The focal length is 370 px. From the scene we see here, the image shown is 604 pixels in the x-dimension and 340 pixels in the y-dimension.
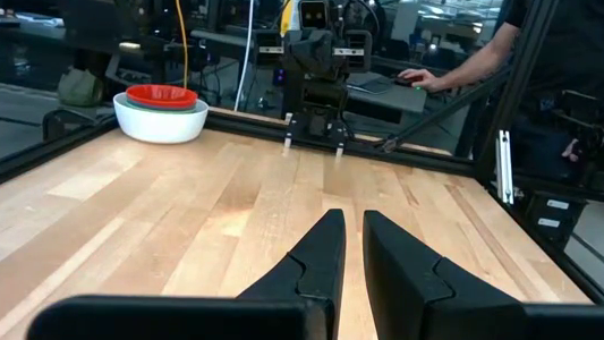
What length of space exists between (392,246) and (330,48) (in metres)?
0.51

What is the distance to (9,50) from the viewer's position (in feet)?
11.29

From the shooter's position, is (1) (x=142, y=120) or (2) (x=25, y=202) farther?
(1) (x=142, y=120)

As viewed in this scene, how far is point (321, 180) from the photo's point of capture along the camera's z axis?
24.43 inches

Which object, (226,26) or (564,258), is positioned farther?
(226,26)

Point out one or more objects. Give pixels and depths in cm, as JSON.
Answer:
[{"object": "red bowl", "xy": [161, 95], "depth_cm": 68.5}]

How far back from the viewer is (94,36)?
6.825ft

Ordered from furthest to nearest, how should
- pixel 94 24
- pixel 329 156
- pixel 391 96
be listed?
pixel 94 24
pixel 391 96
pixel 329 156

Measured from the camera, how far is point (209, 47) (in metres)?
1.22

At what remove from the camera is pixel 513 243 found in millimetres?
530

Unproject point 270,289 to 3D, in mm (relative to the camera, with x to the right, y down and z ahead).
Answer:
(-5, 20, 61)

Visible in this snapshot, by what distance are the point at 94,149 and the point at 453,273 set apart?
24.42 inches

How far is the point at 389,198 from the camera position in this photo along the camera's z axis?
59.8cm

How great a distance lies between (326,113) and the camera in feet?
2.45

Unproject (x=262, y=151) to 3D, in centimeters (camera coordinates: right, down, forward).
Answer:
(-7.4, -3.6, 70.0)

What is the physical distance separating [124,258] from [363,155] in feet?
1.71

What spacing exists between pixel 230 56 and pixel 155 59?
3.848 ft

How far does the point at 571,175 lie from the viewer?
0.79 m
